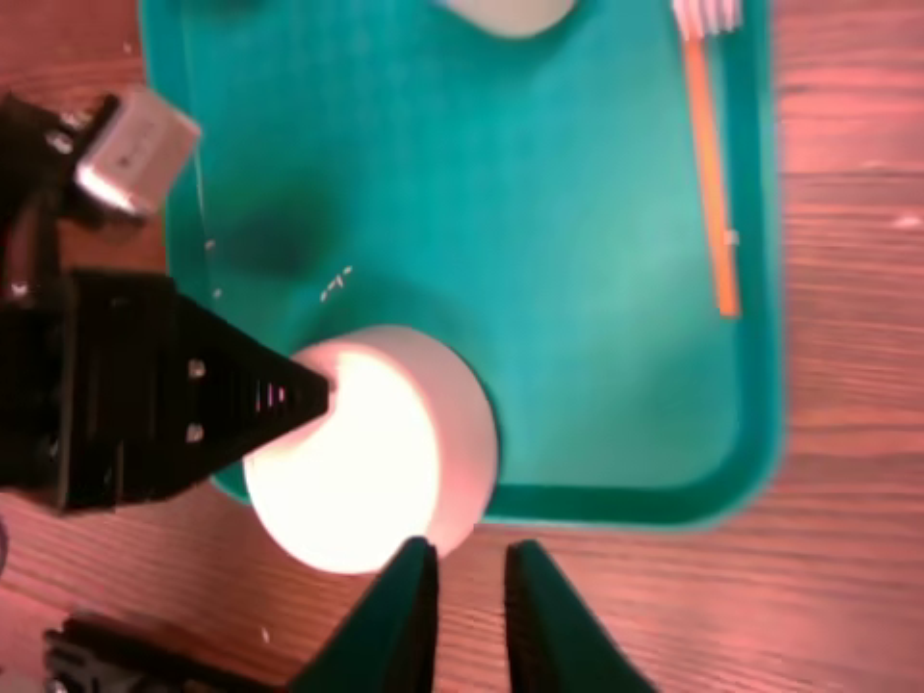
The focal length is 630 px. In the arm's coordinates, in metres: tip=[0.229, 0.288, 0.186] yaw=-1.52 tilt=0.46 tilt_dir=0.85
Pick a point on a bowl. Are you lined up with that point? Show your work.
Bowl: at (370, 472)
Going straight down, the gripper lands at: (616, 376)
Gap right in the image ≈ -0.092 m
Gap up in the image ≈ -0.037 m
Image right, in the arm's axes = (cos(yaw), sin(yaw)) = (cos(-1.52), sin(-1.52)) = (0.051, -0.999)
Image up, in the arm's axes = (-sin(yaw), cos(yaw)) = (0.999, 0.051)
Move = gap right * image right + gap up * image up = -0.092 * (0.051, -0.999) + (-0.037) * (0.999, 0.051) = (-0.042, 0.090) m
New position = tip + move = (0.229, 0.288) + (-0.042, 0.090) = (0.187, 0.378) m
Length of the move = sqrt((-0.042)^2 + 0.090^2) = 0.099 m
Lined up (within 0.02 m)? 0.099 >= 0.02, so no
